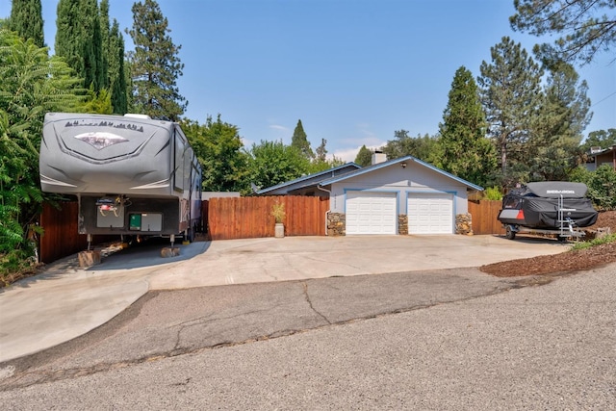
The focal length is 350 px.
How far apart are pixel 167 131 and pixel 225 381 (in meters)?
5.89

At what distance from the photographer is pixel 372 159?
1998 cm

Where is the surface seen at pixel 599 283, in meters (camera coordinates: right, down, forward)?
(3.91, 1.05, 4.74)

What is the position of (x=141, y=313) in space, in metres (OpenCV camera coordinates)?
(-2.26, 1.47, 4.81)

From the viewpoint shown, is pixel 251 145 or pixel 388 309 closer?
pixel 388 309

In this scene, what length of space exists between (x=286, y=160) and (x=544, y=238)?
63.1ft

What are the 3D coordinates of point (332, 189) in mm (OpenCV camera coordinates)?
(1090, -727, 15680)

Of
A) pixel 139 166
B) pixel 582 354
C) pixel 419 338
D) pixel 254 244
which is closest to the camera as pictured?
pixel 582 354

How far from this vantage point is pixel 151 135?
7086 mm

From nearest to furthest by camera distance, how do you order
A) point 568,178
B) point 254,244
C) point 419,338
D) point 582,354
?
point 582,354
point 419,338
point 254,244
point 568,178

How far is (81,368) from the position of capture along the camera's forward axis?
3.23m

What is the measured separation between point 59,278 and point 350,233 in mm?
11146

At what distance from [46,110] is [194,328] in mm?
6883

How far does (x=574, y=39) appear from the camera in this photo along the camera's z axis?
391 inches

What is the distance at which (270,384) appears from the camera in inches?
106

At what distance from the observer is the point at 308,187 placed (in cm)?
1862

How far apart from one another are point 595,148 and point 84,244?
1634 inches

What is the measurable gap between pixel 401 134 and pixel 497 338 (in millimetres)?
55644

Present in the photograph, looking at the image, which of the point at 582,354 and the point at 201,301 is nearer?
the point at 582,354

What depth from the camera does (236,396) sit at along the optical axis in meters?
2.54

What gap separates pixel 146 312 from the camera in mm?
4840

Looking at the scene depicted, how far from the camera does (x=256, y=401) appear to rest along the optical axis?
8.04ft

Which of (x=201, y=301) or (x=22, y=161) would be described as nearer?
(x=201, y=301)
